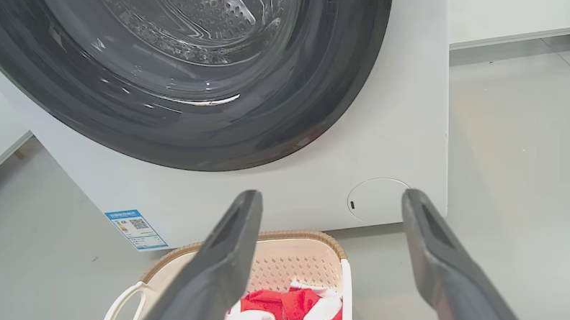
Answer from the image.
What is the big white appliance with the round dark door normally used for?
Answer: It is normally used for washing clothes.
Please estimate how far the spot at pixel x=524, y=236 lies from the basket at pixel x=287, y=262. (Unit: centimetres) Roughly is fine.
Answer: 38 centimeters
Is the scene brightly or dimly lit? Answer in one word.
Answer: Brightly
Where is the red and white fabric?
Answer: In the basket
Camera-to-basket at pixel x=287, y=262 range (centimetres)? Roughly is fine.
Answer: 50 centimeters
